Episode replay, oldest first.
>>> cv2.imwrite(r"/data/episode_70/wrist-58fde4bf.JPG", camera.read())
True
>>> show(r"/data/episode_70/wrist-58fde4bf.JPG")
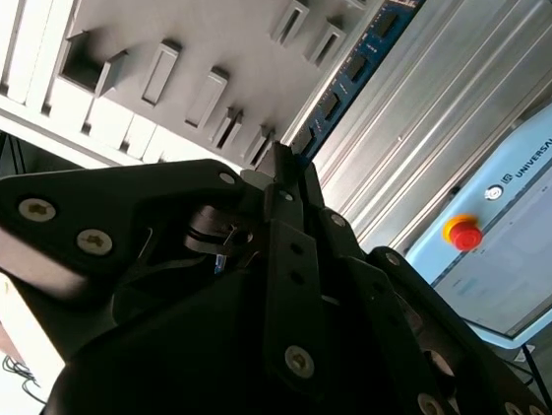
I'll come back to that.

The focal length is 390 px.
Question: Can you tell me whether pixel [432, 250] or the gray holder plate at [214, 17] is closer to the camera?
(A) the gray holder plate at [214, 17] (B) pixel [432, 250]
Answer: A

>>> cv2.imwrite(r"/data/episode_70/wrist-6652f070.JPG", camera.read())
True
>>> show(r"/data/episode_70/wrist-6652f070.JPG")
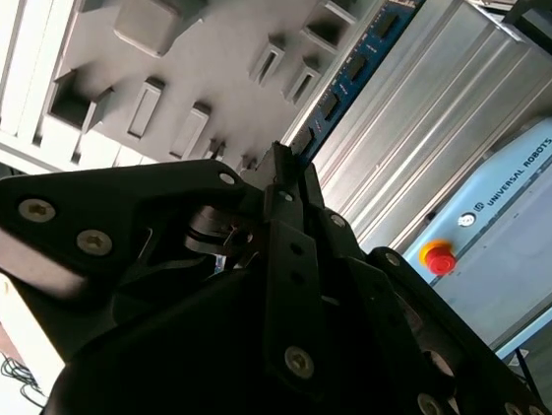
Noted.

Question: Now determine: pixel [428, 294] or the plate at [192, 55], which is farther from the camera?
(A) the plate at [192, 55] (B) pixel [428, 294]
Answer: A

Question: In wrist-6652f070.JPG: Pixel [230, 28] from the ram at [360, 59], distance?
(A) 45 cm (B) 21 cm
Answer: B

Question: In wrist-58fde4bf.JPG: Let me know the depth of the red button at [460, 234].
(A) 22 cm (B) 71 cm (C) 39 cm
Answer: C

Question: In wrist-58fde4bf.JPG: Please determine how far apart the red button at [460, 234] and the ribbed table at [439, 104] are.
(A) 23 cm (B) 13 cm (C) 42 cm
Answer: B

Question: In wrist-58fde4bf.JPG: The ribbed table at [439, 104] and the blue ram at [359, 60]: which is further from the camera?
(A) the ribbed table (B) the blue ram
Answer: A

